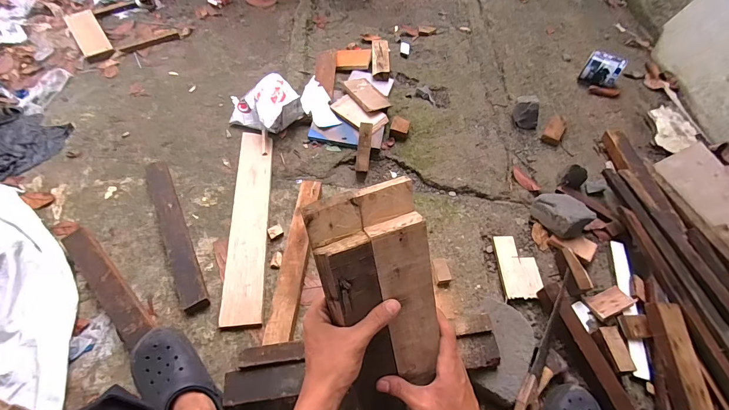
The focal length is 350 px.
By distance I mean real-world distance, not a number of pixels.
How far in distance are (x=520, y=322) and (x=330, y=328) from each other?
0.585 meters

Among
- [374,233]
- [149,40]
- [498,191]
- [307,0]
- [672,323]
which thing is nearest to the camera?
[374,233]

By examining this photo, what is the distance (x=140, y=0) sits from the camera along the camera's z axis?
5.281 ft

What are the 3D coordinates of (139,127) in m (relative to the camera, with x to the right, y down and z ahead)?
(-0.780, -0.267, 1.201)

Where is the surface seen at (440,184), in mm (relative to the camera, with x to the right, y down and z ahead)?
(244, -67, 1121)

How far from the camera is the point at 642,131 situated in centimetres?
122.6

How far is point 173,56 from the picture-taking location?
1427mm

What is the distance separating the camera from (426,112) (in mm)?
1268

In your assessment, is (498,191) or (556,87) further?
(556,87)

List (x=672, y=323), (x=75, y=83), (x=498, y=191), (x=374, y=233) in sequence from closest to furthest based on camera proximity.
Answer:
(x=374, y=233) → (x=672, y=323) → (x=498, y=191) → (x=75, y=83)

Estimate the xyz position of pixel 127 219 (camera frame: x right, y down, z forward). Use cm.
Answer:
(-68.0, 4.3, 99.5)

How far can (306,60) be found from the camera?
4.610 ft

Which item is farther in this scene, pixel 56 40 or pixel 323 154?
pixel 56 40

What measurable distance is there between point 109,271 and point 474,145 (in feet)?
3.710

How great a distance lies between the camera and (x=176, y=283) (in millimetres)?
872

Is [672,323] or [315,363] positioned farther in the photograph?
[672,323]

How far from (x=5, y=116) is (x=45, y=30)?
1.657ft

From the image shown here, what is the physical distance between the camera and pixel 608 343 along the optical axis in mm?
791

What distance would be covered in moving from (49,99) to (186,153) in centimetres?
61.6

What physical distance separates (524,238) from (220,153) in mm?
987

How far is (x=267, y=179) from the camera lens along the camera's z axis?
1060 millimetres

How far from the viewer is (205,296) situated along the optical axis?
847 millimetres

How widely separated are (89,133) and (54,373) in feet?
2.567
